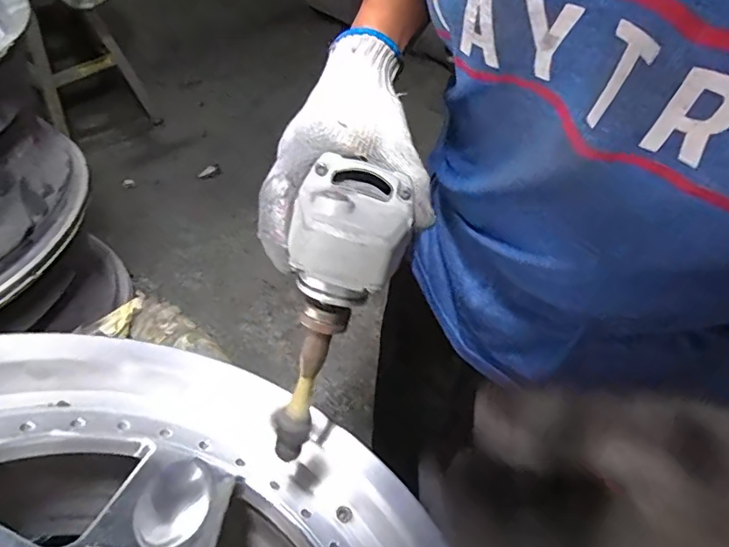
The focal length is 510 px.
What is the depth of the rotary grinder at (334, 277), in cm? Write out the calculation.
Endpoints: (410, 180), (275, 450)
True span ≈ 17.7 cm
Span in the image = √((410 − 275)² + (450 − 180)²) = 302 px
Distance from the camera = focal length × true span / span in the image = 510 × 17.7 / 302 = 29.9 cm
